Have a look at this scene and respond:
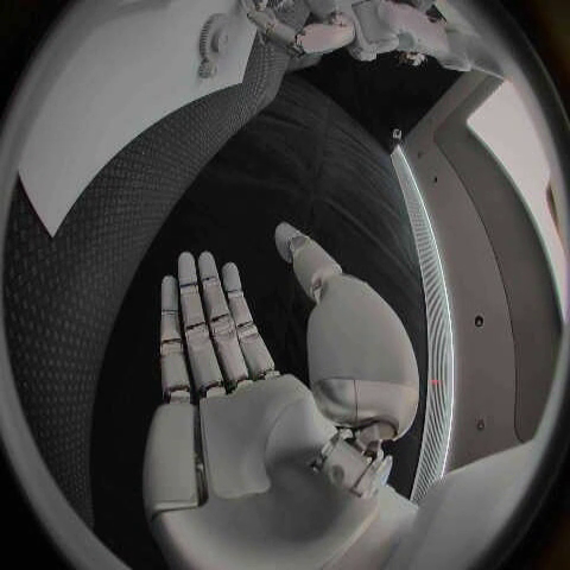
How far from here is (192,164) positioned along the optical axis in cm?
24.0

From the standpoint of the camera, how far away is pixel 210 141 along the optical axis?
0.257 meters

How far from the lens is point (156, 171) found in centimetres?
15.4

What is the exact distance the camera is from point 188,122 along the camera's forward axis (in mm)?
164

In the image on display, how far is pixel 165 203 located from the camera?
21.2 cm

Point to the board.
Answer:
(119, 107)

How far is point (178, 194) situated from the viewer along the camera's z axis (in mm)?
240
